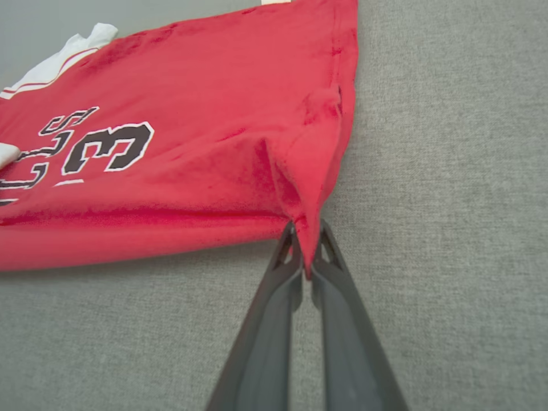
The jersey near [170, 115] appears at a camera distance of 20.3 cm.
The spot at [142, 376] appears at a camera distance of 13.9 cm.
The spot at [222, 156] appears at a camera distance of 14.7 cm.
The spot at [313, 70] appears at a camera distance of 18.1 cm.
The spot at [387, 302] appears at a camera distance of 11.2 cm.
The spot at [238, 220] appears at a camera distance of 14.4 cm.
